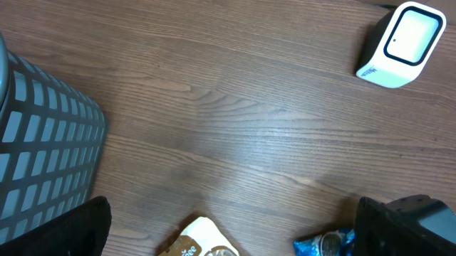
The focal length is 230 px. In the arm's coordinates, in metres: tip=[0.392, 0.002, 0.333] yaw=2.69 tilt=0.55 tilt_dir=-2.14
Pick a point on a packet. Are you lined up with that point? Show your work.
Packet: pixel (201, 241)
Going straight down, the gripper lands at: (215, 162)
Gap right in the image: about -0.020 m
Gap up in the image: about -0.134 m
Image right, in the arm's axes = (cos(yaw), sin(yaw)) = (cos(2.69), sin(2.69)) = (-0.900, 0.436)
Image up, in the arm's axes = (-sin(yaw), cos(yaw)) = (-0.436, -0.900)
Move = gap right * image right + gap up * image up = -0.020 * (-0.900, 0.436) + (-0.134) * (-0.436, -0.900) = (0.076, 0.112) m
Target = tip + move = (0.392, 0.002) + (0.076, 0.112) = (0.468, 0.114) m
Distance to move = sqrt(0.076^2 + 0.112^2) = 0.135 m
Lined up (within 0.02 m)? 0.135 >= 0.02, so no
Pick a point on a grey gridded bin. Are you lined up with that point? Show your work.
Grey gridded bin: pixel (53, 120)
Going straight down, the gripper lands at: (215, 162)
Gap right in the image: about -0.172 m
Gap up in the image: about 0.052 m
Image right, in the arm's axes = (cos(yaw), sin(yaw)) = (cos(2.69), sin(2.69)) = (-0.900, 0.436)
Image up, in the arm's axes = (-sin(yaw), cos(yaw)) = (-0.436, -0.900)
Move = gap right * image right + gap up * image up = -0.172 * (-0.900, 0.436) + 0.052 * (-0.436, -0.900) = (0.132, -0.122) m
Target = tip + move = (0.392, 0.002) + (0.132, -0.122) = (0.524, -0.120) m
Distance to move = sqrt(0.132^2 + (-0.122)^2) = 0.180 m
Lined up (within 0.02 m)? 0.180 >= 0.02, so no
